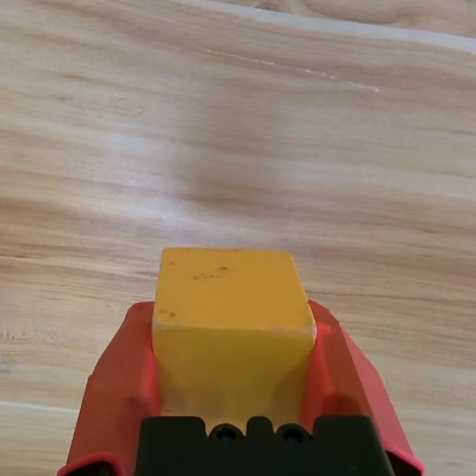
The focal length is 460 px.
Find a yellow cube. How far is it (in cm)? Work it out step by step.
Pixel: (235, 334)
Edges: (152, 336), (313, 342)
Apparent size = √((313 - 152)² + (342 - 336)²) = 161 px
Real size ≈ 4.0 cm
Depth = focal length × real size / apparent size = 460 × 4.0 / 161 = 11.4 cm
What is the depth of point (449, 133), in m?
0.199
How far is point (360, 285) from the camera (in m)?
0.234
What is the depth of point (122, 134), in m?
0.201
